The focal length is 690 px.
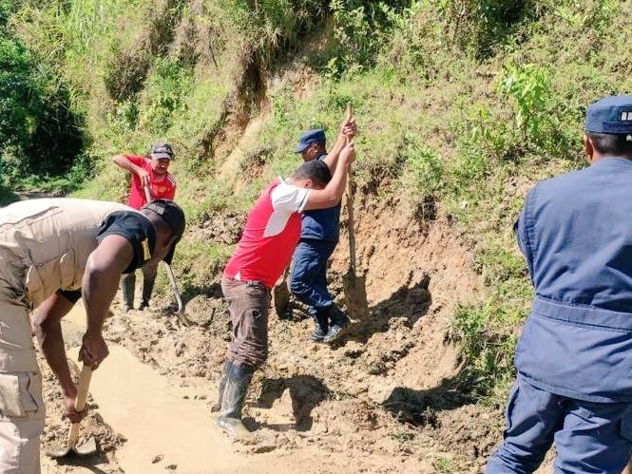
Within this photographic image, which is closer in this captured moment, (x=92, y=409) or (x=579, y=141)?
(x=92, y=409)

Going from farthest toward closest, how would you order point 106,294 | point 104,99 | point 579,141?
point 104,99
point 579,141
point 106,294

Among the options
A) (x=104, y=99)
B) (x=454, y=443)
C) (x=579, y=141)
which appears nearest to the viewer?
(x=454, y=443)

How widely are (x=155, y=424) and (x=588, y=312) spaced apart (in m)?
2.94

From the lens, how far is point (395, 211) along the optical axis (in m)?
6.60

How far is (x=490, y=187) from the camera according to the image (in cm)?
601

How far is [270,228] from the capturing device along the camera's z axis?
4.44m

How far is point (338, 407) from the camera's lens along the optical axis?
15.4 ft

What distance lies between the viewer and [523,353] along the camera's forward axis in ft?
9.31

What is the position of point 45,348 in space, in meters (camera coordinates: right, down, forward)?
(-1.26, 0.52, 3.11)

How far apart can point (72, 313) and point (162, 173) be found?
1.67 meters

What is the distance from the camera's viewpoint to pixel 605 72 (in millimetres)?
6555

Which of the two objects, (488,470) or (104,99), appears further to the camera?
(104,99)

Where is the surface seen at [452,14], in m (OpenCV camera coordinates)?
(1.47, -2.41, 7.89)

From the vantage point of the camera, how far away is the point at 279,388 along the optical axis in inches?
202

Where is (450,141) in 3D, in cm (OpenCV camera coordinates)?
(124, -89, 670)

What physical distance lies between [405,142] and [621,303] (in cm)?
453

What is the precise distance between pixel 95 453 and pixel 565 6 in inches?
243

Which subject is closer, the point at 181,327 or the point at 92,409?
the point at 92,409

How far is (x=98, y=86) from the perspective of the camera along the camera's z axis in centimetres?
1698

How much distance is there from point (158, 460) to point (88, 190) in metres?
11.7

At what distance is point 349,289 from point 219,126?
5531 millimetres

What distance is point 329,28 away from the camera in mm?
9719
